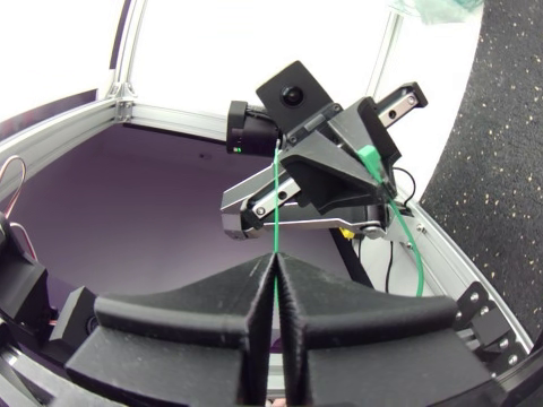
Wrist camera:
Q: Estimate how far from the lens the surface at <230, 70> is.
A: 665 millimetres
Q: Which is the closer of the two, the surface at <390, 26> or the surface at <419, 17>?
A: the surface at <419, 17>
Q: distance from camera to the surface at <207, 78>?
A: 672 millimetres
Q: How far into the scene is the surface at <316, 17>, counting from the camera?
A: 593 millimetres
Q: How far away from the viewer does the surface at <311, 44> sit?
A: 637 millimetres
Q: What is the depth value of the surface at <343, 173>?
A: 113 millimetres
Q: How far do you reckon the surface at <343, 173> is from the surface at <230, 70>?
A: 681 millimetres
